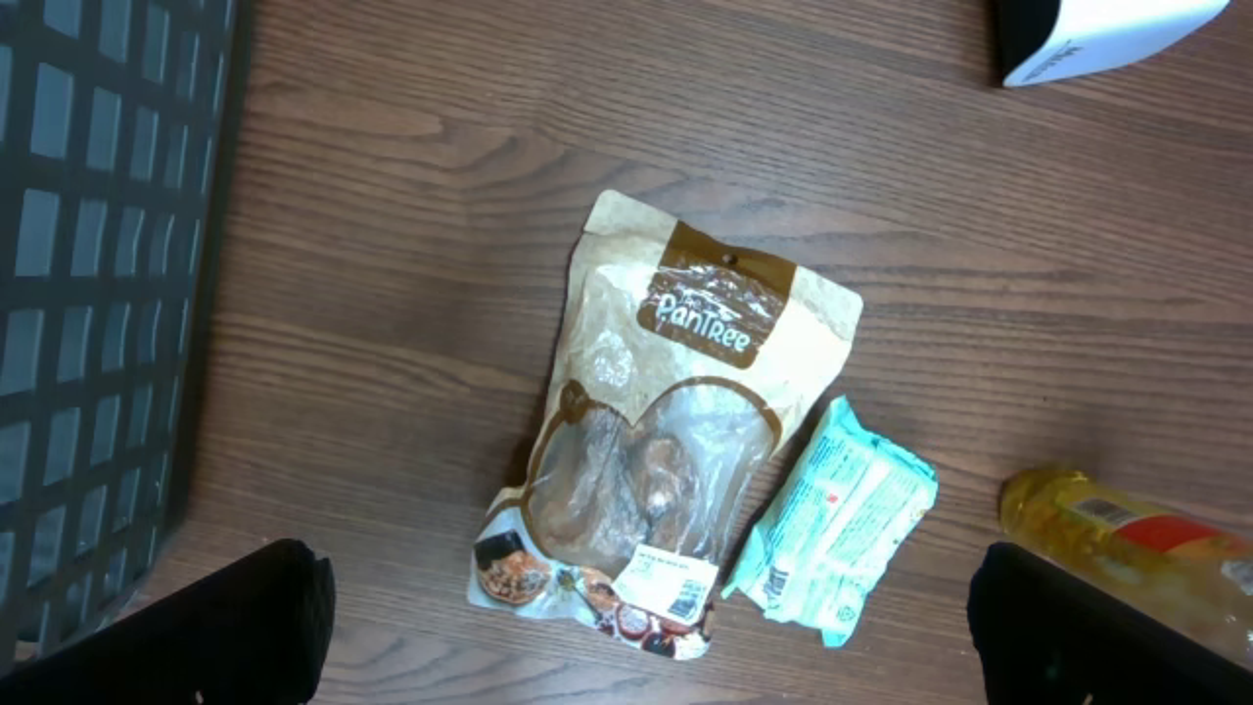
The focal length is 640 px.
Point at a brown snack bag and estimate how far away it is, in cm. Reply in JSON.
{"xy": [707, 329], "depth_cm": 33.7}
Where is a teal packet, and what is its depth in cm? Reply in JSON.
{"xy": [850, 506], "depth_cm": 33.9}
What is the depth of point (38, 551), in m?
0.217
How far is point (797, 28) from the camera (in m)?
0.342
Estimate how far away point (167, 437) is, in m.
0.295
